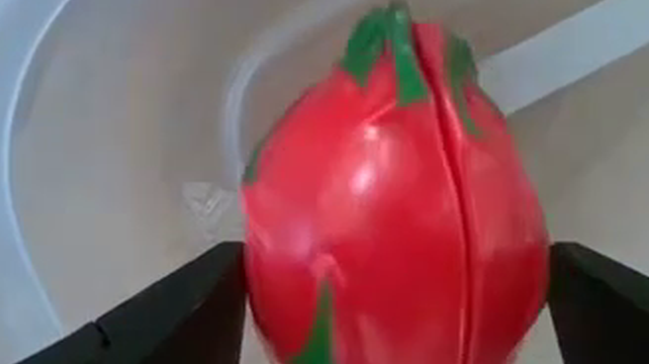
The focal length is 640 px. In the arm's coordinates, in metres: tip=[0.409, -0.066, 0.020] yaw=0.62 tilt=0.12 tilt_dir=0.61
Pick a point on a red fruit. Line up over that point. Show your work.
Red fruit: at (398, 240)
Spot straight below the gripper: (412, 275)
Error right in the image ~ -0.006 m
Error up in the image ~ 0.016 m
Image right, in the arm's axes = (cos(yaw), sin(yaw)) = (cos(0.62), sin(0.62)) = (0.814, 0.581)
Image up, in the arm's axes = (-sin(yaw), cos(yaw)) = (-0.581, 0.814)
Move = error right * image right + error up * image up = -0.006 * (0.814, 0.581) + 0.016 * (-0.581, 0.814) = (-0.014, 0.010) m
Goal = tip + move = (0.409, -0.066) + (-0.014, 0.010) = (0.395, -0.056) m
Distance to move = sqrt((-0.014)**2 + 0.010**2) = 0.017 m
Lined up before moving (within 0.02 m)? 0.017 < 0.02, so yes
